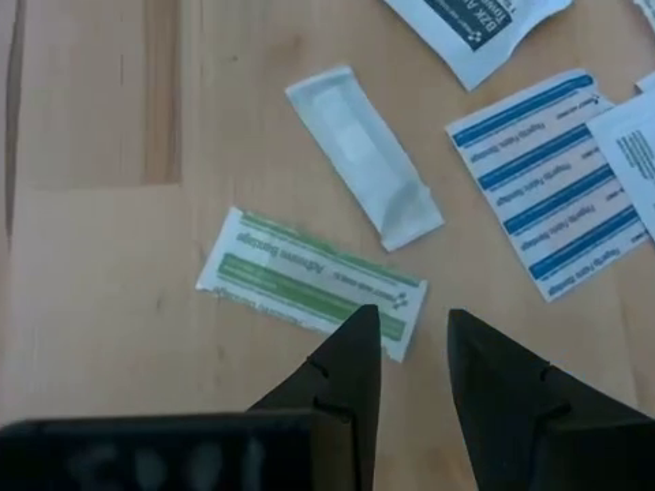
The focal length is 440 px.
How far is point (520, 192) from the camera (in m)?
0.140
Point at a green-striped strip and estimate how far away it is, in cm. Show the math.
Pixel: (309, 278)
Edges: (214, 247), (417, 320)
Size in pixels = √((417 − 214)² + (320 − 247)²) = 216 px
Real size ≈ 6.1 cm
Distance = focal length × real size ÷ size in pixels = 440 × 6.1 ÷ 216 = 12.4 cm
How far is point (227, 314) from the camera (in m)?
0.120
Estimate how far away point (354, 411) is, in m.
0.060
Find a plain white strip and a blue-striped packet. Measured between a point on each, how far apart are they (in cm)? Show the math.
Plain white strip: pixel (363, 157), depth ≈ 13.5 cm
Blue-striped packet: pixel (553, 179), depth ≈ 14.2 cm
Difference across the image ≈ 6.1 cm
Depth difference = 14.2 − 13.5 = 0.7 cm
Total distance = √(difference across the image² + depth difference²) = √(6.1² + 0.7²) = 6.1 cm
